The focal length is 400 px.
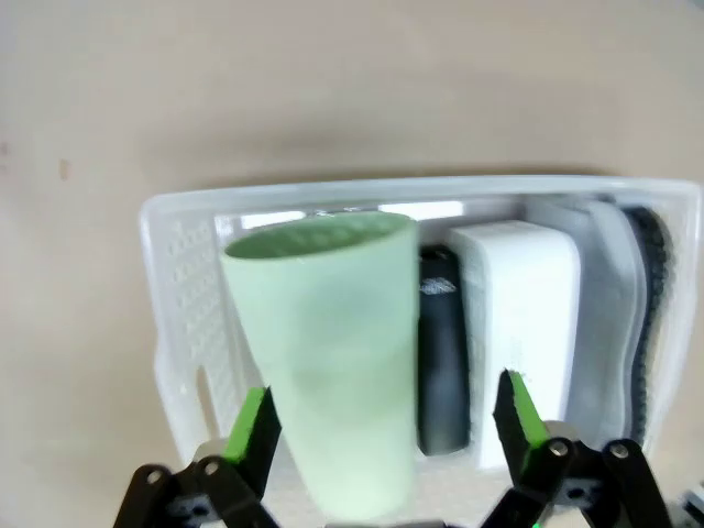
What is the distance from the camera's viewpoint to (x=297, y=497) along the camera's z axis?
26.4cm

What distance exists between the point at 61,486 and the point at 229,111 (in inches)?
13.57

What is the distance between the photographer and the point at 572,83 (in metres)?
0.23

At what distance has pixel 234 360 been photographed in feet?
0.79

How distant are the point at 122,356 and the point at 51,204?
0.11m

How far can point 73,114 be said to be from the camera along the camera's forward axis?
0.632ft

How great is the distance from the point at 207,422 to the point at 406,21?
292mm

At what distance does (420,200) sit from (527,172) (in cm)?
7.8

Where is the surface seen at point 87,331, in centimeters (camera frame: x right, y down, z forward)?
(-17.9, 4.1, 22.5)

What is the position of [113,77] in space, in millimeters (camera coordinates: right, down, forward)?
(-146, -118, 192)

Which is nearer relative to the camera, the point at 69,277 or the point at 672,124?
the point at 69,277

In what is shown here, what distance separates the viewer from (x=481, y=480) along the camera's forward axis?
297 millimetres

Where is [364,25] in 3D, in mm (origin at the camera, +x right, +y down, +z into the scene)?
(6, -145, 205)

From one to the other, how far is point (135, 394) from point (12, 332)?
11.2cm

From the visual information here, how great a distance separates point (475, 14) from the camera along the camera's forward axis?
21.0 cm

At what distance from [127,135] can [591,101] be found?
309mm

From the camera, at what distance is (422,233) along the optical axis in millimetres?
236

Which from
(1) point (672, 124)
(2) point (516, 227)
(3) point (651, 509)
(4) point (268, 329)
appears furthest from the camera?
(1) point (672, 124)

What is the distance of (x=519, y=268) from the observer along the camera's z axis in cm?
17.3

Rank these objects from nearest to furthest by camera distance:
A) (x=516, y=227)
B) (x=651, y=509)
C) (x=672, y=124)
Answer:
(x=651, y=509)
(x=516, y=227)
(x=672, y=124)

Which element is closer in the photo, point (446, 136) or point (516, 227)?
point (516, 227)

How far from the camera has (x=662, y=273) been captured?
0.16m

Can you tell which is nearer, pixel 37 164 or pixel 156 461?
pixel 37 164
